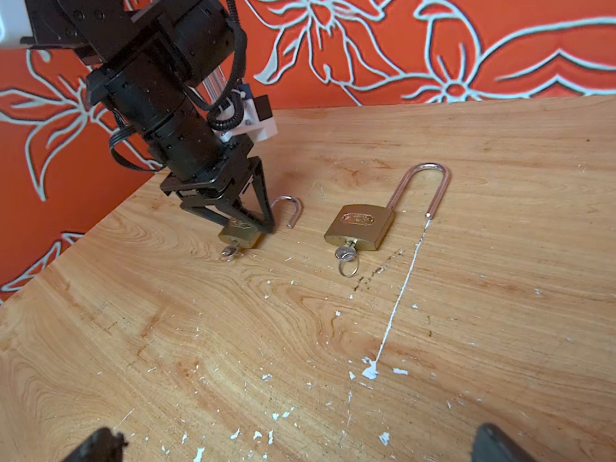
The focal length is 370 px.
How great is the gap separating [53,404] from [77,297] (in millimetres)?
160

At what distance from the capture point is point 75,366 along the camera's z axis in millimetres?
383

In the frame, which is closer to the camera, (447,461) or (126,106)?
(447,461)

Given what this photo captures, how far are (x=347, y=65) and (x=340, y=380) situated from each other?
477 millimetres

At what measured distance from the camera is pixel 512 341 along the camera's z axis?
24.7 centimetres

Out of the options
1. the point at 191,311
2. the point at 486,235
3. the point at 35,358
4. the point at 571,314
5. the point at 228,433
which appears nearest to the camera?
the point at 571,314

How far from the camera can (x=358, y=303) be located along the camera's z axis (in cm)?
31.4

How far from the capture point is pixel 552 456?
0.650 feet

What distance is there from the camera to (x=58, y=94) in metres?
0.60

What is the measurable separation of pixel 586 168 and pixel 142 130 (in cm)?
39.0

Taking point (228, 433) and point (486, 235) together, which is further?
point (486, 235)

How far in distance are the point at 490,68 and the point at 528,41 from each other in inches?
1.92

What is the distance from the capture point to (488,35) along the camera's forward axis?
45.1 centimetres

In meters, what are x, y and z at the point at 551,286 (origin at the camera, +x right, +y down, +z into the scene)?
(0.171, 0.037, 0.266)

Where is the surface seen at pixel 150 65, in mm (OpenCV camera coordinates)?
(-133, -130, 305)

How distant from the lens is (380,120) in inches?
20.82

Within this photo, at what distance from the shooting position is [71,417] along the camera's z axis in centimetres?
33.2

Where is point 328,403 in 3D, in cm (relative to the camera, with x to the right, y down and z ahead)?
(1.4, 11.4, 26.0)

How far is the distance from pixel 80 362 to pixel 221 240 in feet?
0.64

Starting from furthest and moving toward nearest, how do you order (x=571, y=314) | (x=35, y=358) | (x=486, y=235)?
(x=35, y=358), (x=486, y=235), (x=571, y=314)

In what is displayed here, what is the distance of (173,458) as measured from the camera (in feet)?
0.89

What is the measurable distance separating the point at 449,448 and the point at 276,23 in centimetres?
62.1

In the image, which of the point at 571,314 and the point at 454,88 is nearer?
the point at 571,314
